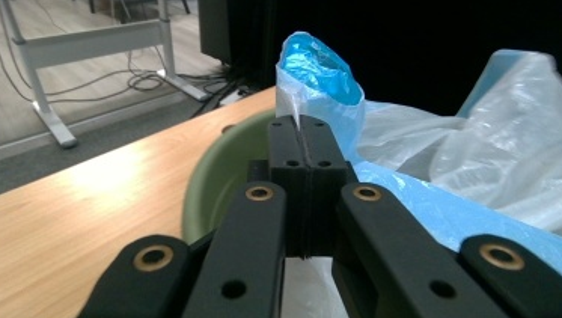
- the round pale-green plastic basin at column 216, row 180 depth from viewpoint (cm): 18.7
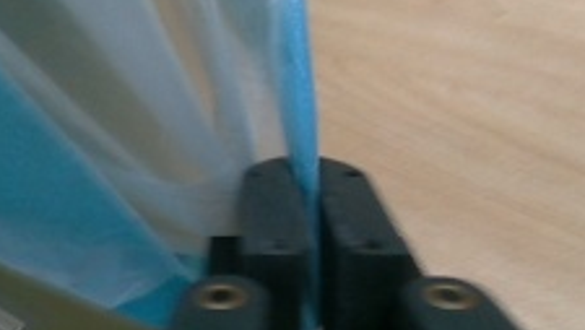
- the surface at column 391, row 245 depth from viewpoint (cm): 8.0
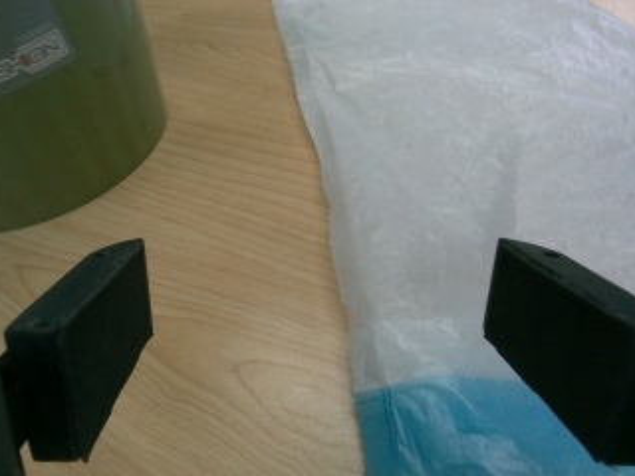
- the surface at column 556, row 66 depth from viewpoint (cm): 28.0
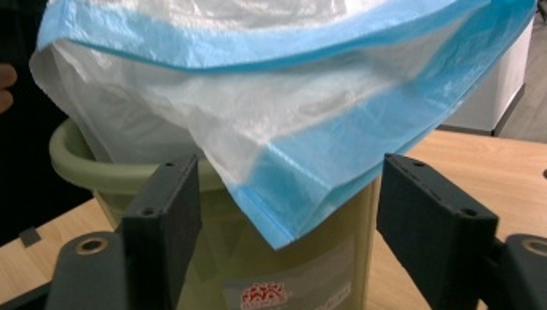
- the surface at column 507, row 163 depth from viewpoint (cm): 46.0
